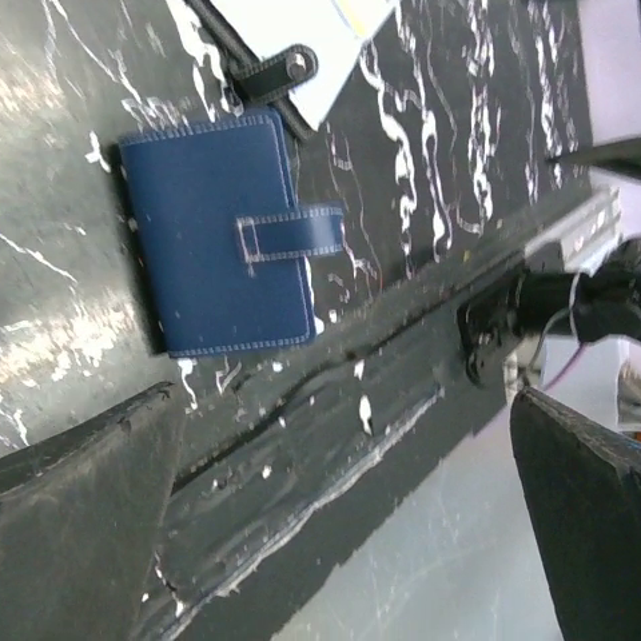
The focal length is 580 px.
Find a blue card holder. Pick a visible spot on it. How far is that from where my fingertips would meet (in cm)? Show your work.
Where the fingertips would meet: pixel (344, 394), depth ≈ 14.9 cm
Blue card holder: pixel (229, 233), depth ≈ 26.0 cm
Forward = object depth - fingertip depth = 26.0 - 14.9 = 11.1 cm
Right of the fingertips ≈ -5.4 cm
Down from the fingertips ≈ -5.9 cm
Straight-line distance = sqrt(forward^2 + right^2 + down^2) = sqrt(11.1^2 + (-5.4)^2 + (-5.9)^2) = 13.7 cm
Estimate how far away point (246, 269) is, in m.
0.264
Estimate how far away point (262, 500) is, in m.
0.340
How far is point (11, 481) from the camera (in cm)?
8.2
